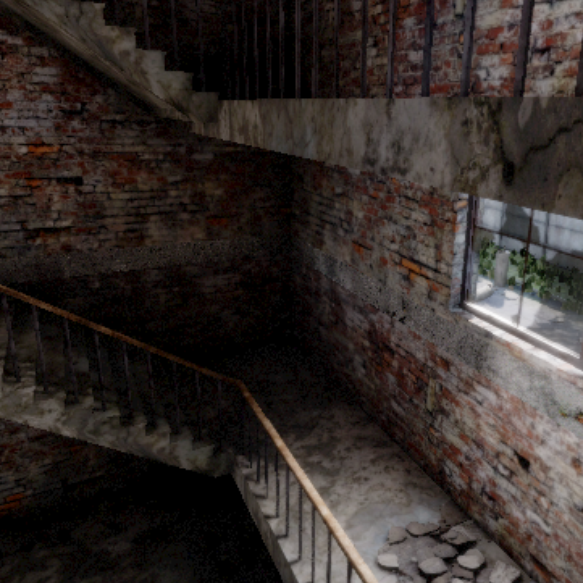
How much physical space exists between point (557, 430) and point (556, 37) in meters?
2.63

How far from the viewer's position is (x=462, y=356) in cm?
431

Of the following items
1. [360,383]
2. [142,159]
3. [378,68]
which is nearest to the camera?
[378,68]

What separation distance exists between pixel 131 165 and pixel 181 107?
2.51m

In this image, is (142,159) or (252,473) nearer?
(252,473)

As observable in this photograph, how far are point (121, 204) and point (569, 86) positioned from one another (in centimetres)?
535

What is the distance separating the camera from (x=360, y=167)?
2.35 meters

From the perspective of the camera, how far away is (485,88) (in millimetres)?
3602

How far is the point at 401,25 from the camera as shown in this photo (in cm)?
445

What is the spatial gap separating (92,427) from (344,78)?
167 inches

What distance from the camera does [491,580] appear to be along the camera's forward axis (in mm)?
3873

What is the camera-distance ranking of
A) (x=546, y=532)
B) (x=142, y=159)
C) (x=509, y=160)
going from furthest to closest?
(x=142, y=159)
(x=546, y=532)
(x=509, y=160)

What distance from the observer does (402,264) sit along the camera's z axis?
4.98m

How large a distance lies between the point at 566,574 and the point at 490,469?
2.92ft

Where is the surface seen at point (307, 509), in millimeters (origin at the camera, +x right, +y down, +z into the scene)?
(185, 1950, 4796)

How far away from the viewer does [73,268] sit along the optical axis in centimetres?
678

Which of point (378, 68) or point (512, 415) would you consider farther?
point (378, 68)

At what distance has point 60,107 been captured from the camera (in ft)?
20.3

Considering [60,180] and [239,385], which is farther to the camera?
[60,180]

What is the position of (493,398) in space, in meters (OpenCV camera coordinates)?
(1.64, 0.86, 4.02)

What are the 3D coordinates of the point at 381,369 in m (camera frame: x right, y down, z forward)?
(1.03, 0.85, 5.67)

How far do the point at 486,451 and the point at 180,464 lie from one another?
295 cm

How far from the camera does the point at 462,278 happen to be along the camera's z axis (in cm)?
433
